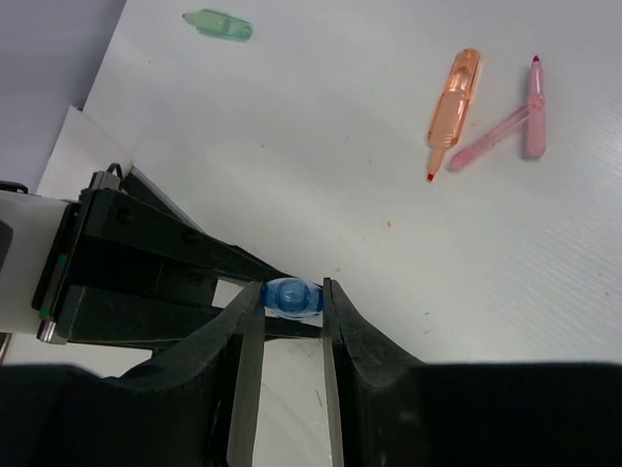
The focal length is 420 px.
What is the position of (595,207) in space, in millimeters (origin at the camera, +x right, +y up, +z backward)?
(222, 20, -324)

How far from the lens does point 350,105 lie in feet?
1.391

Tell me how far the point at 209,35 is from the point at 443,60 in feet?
0.958

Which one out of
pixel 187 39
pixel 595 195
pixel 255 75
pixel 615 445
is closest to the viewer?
pixel 615 445

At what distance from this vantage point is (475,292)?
365 millimetres

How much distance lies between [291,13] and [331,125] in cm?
13.9

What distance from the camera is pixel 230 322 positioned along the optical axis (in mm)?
102

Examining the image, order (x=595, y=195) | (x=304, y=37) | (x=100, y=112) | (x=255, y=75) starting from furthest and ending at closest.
1. (x=100, y=112)
2. (x=255, y=75)
3. (x=304, y=37)
4. (x=595, y=195)

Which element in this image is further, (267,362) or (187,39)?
(187,39)

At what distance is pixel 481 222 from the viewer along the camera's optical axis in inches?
14.32

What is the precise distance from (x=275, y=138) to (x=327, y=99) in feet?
0.242

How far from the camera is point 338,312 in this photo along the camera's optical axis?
11.0 cm

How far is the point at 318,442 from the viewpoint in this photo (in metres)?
0.435

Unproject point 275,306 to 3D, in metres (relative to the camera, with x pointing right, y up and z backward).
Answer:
(-0.012, -0.025, -0.143)

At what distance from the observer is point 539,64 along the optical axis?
331mm

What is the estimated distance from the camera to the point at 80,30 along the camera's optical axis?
23.26 inches

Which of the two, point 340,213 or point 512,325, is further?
point 340,213

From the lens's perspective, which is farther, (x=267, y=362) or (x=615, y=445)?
(x=267, y=362)

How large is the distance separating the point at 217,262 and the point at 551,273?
276mm

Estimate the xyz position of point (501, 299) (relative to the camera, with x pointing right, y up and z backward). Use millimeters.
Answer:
(162, -56, -355)

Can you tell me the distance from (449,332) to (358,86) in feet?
0.831

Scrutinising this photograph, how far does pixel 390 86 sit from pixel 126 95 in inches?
15.25

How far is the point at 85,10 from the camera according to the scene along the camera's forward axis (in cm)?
58.0
